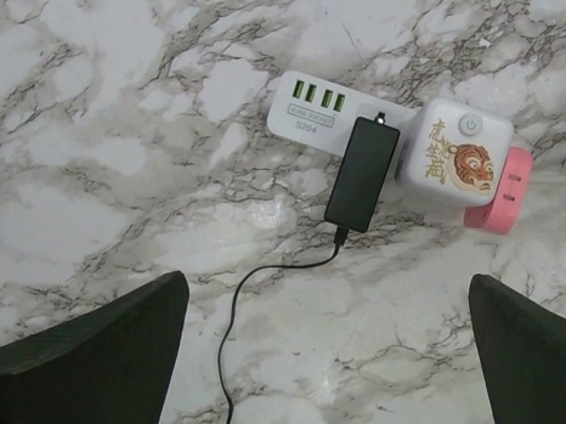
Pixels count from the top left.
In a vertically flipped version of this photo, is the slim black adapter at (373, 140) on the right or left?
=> right
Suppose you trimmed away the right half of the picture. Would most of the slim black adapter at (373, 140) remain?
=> no
